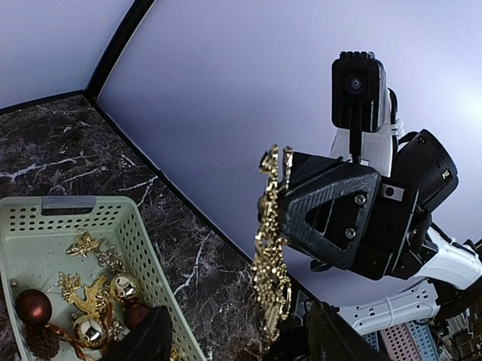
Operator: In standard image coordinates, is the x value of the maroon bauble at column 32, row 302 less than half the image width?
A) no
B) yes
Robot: B
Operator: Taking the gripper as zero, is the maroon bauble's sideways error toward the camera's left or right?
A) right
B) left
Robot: B
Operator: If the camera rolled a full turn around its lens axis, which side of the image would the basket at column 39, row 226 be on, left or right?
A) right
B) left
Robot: B
